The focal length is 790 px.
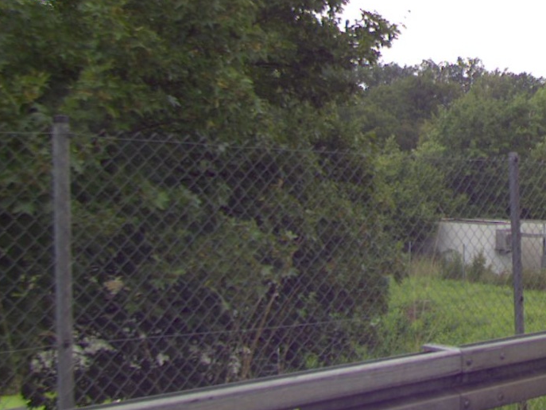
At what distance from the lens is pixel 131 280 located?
14.6 feet

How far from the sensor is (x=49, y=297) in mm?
4648

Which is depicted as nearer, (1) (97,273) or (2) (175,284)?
(2) (175,284)

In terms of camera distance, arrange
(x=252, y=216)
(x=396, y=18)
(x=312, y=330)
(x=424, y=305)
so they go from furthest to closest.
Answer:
(x=312, y=330) → (x=424, y=305) → (x=396, y=18) → (x=252, y=216)

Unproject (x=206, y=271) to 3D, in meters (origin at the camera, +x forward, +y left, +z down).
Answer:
(4.37, 0.33, 0.34)

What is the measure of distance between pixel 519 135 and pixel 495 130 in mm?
1747

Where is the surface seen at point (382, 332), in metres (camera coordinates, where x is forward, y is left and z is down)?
(30.62, -4.28, 4.77)

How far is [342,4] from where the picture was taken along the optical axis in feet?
23.5

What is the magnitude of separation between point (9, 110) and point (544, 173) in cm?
4558

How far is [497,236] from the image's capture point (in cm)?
3936

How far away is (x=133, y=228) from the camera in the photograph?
4.55 meters

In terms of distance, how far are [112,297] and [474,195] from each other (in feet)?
160

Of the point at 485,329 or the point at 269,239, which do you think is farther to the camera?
the point at 485,329

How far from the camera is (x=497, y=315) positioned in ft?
90.2

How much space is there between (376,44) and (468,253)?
3494 centimetres

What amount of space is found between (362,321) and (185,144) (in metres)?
28.0

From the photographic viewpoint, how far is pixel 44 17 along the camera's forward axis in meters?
4.91

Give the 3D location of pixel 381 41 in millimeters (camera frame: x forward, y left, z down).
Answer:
(6936, -965, -1393)

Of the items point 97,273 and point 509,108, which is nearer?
point 97,273

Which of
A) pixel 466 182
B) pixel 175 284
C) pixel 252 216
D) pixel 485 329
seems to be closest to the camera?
pixel 175 284

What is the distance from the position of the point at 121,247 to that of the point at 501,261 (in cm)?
3768

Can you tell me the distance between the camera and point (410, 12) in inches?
269

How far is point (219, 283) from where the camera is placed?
4.21 metres
